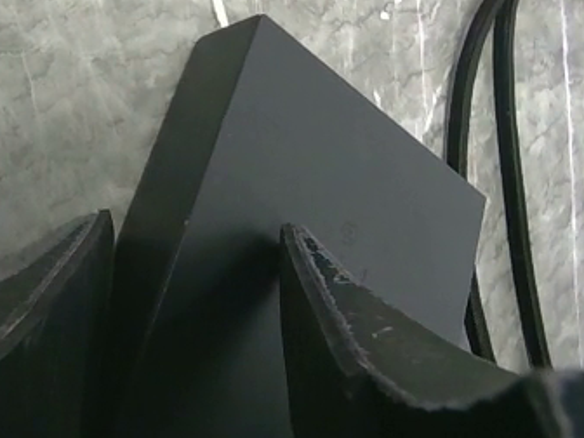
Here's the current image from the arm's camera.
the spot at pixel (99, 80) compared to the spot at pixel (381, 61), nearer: The spot at pixel (99, 80)
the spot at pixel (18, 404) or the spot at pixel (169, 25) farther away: The spot at pixel (169, 25)
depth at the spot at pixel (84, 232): 130 mm
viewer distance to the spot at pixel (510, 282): 267 mm
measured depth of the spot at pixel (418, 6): 238 mm
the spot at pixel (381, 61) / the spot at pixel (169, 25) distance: 82 mm
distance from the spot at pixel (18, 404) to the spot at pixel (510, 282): 222 mm
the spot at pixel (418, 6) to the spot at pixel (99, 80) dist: 130 mm
